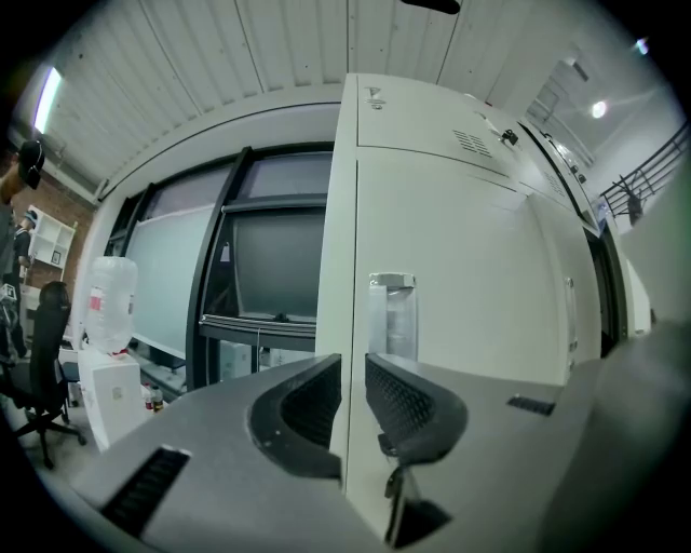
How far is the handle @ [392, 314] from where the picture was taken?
13.0 centimetres

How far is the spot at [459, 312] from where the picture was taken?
13.0 centimetres

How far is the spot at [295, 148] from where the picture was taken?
120.1 centimetres

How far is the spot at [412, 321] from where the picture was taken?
13.0 centimetres

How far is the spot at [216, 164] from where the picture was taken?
120.1 centimetres

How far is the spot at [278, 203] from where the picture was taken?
95.9 centimetres

